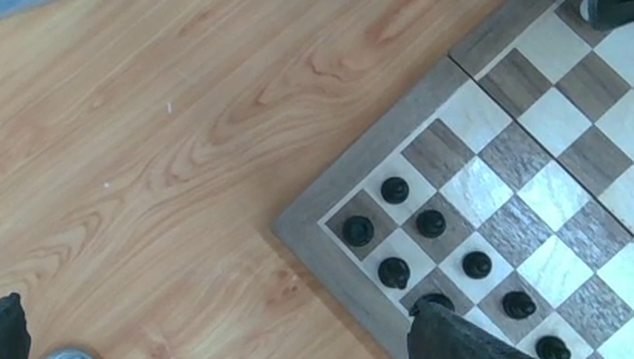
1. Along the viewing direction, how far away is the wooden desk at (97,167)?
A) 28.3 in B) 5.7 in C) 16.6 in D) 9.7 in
C) 16.6 in
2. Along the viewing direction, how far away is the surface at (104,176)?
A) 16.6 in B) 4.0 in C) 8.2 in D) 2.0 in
A) 16.6 in
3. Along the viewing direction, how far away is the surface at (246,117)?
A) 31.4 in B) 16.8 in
B) 16.8 in
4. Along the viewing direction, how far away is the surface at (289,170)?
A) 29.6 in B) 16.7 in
B) 16.7 in
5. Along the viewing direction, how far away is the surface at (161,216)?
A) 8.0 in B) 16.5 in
B) 16.5 in
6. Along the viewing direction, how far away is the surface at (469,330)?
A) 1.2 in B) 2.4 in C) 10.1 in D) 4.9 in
D) 4.9 in
